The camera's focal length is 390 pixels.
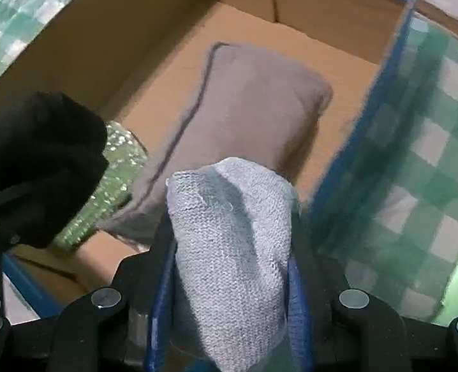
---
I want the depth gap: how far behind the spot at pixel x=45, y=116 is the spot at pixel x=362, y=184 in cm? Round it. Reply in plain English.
By about 15 cm.
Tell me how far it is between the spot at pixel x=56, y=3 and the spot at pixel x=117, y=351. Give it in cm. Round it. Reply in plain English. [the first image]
Looks like 48 cm.
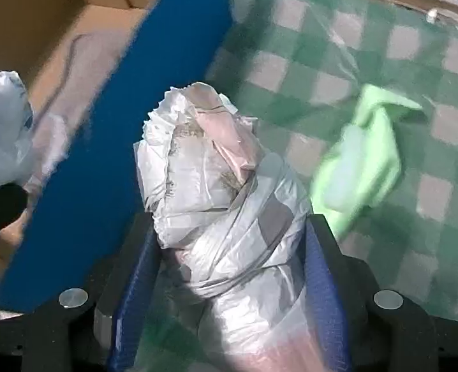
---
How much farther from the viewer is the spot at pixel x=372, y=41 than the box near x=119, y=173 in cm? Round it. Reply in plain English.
Estimated 7 cm.
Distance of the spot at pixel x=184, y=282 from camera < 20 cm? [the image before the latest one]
Yes
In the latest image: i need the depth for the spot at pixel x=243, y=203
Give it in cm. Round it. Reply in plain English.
I'd estimate 11 cm.
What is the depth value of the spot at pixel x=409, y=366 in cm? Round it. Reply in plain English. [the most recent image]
6 cm or so.
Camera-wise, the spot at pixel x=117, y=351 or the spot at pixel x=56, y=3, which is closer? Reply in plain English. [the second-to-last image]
The spot at pixel x=117, y=351 is in front.
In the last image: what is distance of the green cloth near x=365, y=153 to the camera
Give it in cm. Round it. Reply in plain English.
About 29 cm.
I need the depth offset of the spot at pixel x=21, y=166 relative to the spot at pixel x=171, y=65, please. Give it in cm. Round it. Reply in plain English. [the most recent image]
Depth difference is -14 cm.
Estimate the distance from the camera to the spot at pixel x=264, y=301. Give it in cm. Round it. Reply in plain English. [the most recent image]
I'd estimate 10 cm.
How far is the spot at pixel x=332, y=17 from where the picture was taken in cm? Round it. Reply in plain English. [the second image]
That's 34 cm.
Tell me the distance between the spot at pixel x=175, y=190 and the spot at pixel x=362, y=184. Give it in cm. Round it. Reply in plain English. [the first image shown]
It's about 22 cm.
